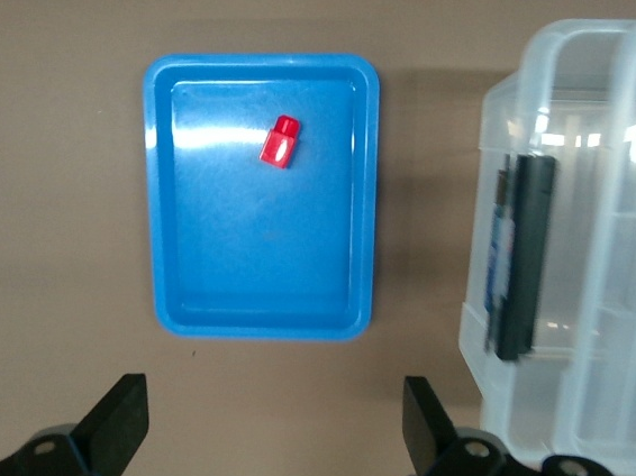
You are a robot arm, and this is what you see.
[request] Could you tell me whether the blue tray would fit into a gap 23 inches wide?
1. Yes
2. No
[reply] 1
